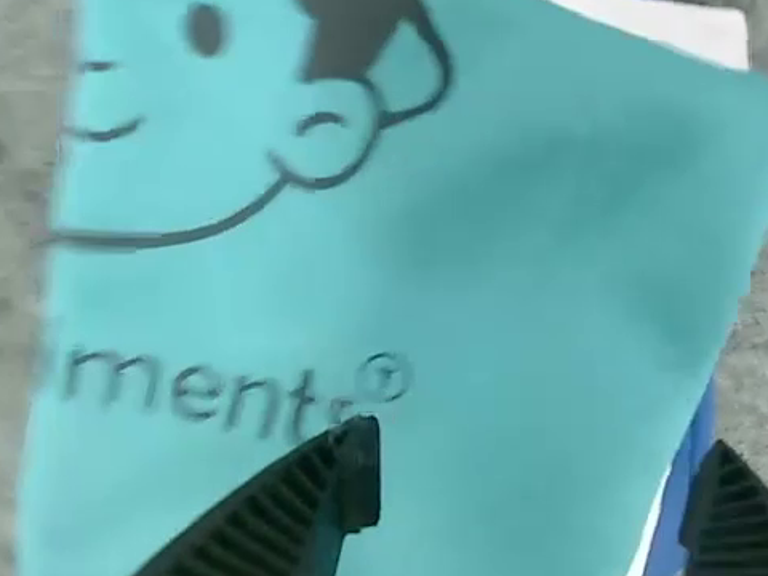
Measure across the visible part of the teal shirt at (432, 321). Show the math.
Real span ≈ 14.5 cm
Opposite edges: (45, 278), (717, 354)
Apparent span = sqrt((717 - 45)^2 + (354 - 278)^2) = 676 px
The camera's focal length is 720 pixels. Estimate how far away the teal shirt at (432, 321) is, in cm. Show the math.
Depth = focal length * real span / apparent span = 720 * 14.5 / 676 = 15.4 cm
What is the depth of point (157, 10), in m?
0.155
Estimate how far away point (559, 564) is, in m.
0.160
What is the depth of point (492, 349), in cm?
16.1
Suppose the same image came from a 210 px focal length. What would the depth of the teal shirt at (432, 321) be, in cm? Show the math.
Depth = focal length * real span / apparent span = 210 * 14.5 / 676 = 4.5 cm
